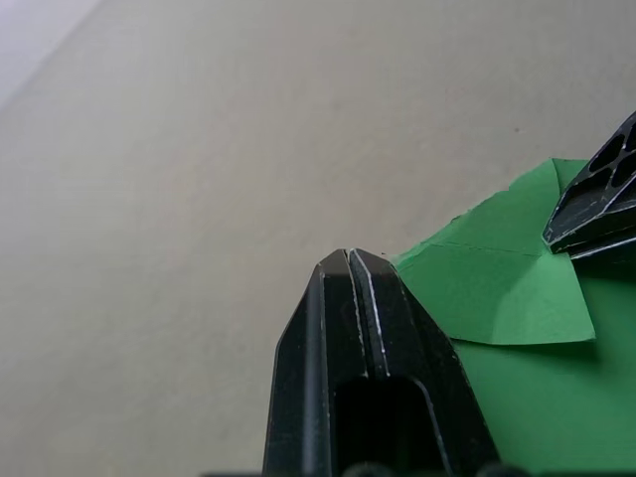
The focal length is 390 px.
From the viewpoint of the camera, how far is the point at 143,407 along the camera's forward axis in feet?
0.308

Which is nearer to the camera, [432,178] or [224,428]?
[224,428]

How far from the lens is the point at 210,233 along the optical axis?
0.396ft

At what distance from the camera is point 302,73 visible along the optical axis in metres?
0.160

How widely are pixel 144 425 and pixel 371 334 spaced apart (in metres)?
0.064

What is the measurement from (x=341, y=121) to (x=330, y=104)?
0.011 metres

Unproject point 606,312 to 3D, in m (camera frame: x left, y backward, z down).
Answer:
(-0.073, -0.097, 0.019)

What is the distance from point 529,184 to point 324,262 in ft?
0.244

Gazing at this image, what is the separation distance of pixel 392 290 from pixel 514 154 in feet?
0.277

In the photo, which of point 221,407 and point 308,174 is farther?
point 308,174

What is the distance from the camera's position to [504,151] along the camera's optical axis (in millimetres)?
128

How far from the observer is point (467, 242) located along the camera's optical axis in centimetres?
11.0

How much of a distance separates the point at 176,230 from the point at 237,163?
1.28 inches

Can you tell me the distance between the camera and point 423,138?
13.5 centimetres

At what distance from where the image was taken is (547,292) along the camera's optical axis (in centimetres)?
9.9

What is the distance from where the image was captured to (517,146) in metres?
0.129

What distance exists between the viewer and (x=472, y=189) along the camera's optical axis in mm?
119

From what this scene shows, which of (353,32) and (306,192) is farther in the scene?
(353,32)

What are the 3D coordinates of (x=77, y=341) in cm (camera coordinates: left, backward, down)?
(6.5, -10.4, 2.8)

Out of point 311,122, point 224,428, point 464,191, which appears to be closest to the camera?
point 224,428

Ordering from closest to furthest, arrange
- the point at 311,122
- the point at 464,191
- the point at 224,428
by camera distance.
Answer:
the point at 224,428 < the point at 464,191 < the point at 311,122

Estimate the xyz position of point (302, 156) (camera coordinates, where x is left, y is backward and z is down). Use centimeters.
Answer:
(0.6, -13.7, -2.8)
